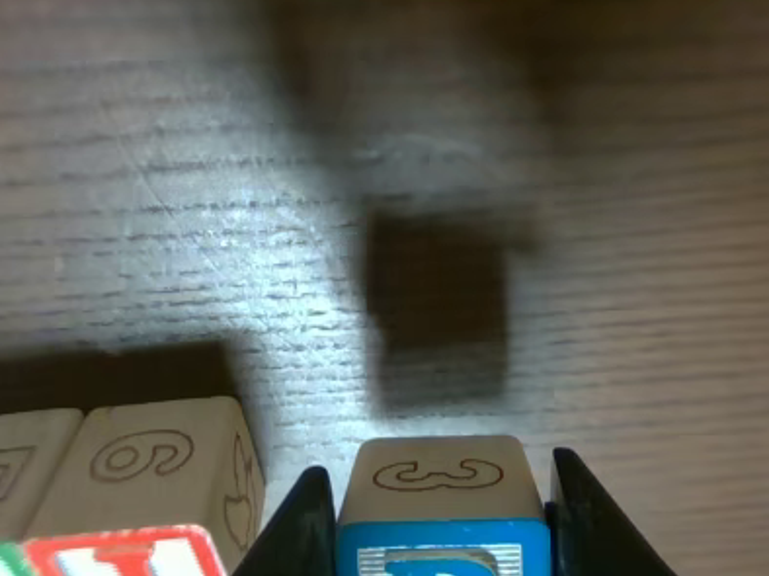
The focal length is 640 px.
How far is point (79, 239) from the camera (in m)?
0.105
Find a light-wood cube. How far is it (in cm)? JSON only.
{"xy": [145, 524], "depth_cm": 10.1}
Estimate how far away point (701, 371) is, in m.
0.129
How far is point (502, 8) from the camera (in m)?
0.090
